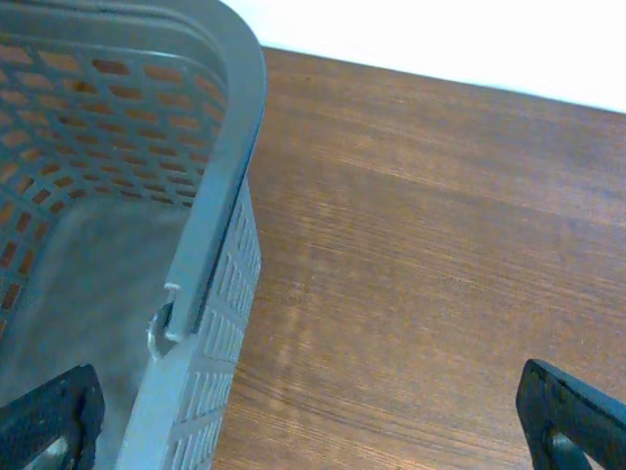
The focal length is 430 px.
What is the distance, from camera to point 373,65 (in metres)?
0.550

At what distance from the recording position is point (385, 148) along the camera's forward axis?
506 millimetres

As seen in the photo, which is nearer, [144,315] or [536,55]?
[144,315]

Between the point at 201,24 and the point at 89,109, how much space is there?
0.541 feet

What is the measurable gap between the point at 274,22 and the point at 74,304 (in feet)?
1.346

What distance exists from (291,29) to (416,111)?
0.630 ft

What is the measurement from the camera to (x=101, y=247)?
462mm

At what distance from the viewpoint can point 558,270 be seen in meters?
0.440

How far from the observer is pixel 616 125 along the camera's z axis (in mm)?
493

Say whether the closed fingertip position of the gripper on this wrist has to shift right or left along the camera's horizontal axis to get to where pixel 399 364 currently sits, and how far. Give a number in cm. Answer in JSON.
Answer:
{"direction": "right", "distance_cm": 8.7}

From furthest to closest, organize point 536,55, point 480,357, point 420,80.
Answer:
point 420,80 > point 536,55 > point 480,357

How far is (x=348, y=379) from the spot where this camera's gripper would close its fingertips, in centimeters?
34.3

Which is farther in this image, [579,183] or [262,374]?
[579,183]

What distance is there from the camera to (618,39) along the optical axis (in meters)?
0.423

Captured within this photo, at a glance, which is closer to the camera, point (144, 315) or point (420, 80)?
point (144, 315)

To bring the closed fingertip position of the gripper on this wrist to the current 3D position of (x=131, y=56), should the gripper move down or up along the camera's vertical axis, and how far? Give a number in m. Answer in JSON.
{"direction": "up", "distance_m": 0.140}

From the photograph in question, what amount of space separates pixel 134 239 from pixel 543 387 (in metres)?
0.448

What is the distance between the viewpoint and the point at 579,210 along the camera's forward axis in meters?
0.461

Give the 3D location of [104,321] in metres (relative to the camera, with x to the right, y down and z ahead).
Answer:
(-0.214, 0.089, 0.433)

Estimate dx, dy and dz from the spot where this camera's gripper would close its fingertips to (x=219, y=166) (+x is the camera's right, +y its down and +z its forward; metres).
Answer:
(-0.040, -0.064, 0.090)

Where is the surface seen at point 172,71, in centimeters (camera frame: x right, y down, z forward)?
(-8.9, -10.3, 26.7)

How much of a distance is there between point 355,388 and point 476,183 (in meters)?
0.263

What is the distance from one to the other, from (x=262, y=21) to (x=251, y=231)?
345mm

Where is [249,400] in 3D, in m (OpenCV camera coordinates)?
(-0.063, 0.163, 0.418)

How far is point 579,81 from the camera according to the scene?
0.480 meters

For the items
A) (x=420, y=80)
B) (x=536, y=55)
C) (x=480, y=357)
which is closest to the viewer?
(x=480, y=357)

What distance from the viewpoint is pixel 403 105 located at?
0.525 meters
